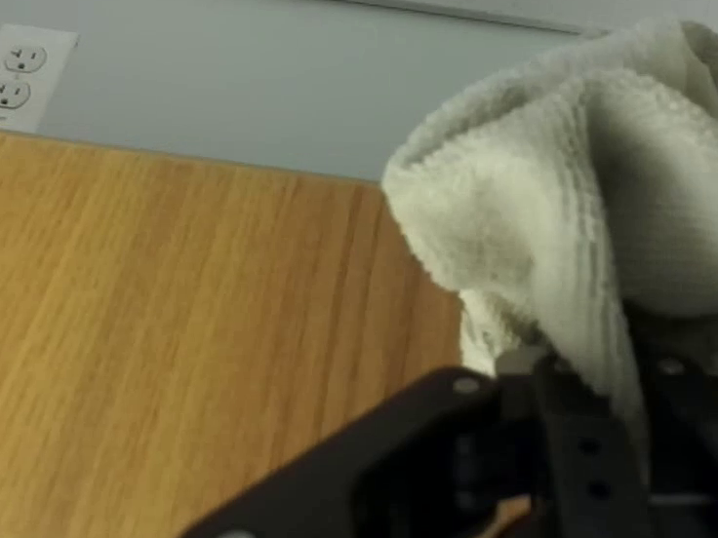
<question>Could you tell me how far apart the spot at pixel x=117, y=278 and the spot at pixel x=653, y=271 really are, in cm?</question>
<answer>13.1</answer>
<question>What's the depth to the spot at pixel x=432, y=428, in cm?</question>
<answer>10.8</answer>
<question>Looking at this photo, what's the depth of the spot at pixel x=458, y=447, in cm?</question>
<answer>11.3</answer>
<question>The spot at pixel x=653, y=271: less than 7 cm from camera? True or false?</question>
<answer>false</answer>
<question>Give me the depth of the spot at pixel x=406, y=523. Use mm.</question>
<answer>105</answer>
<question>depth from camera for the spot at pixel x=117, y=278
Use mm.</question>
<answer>191</answer>
